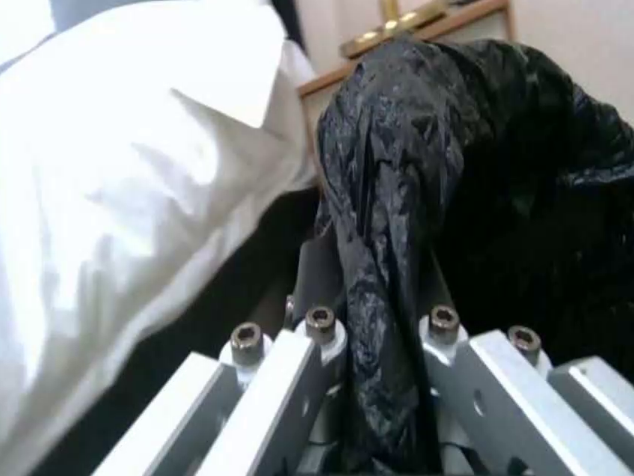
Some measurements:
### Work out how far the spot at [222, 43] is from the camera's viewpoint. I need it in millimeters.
About 489 mm

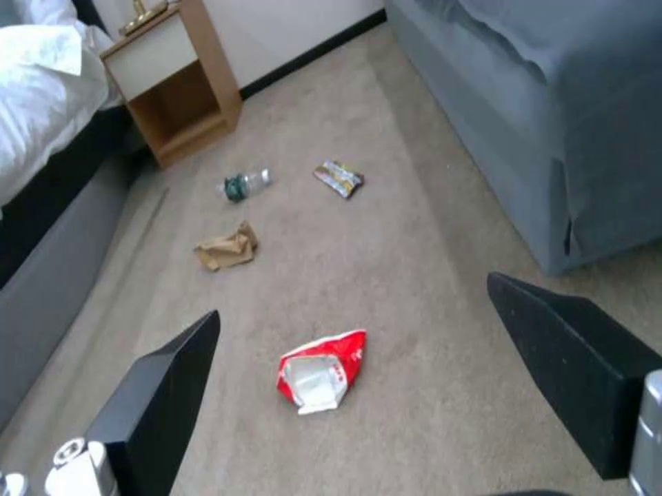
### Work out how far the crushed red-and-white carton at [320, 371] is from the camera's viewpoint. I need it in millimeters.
About 545 mm

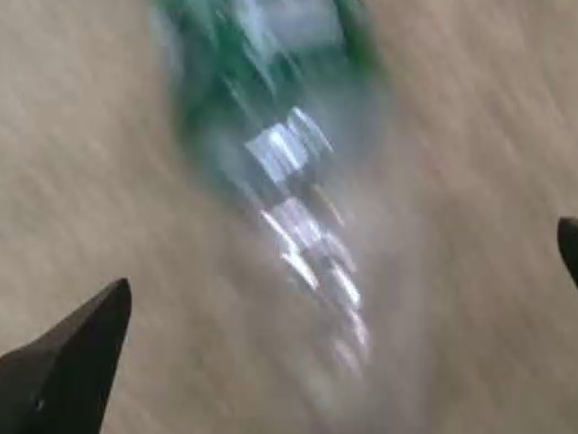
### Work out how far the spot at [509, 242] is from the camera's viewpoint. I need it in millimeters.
About 167 mm

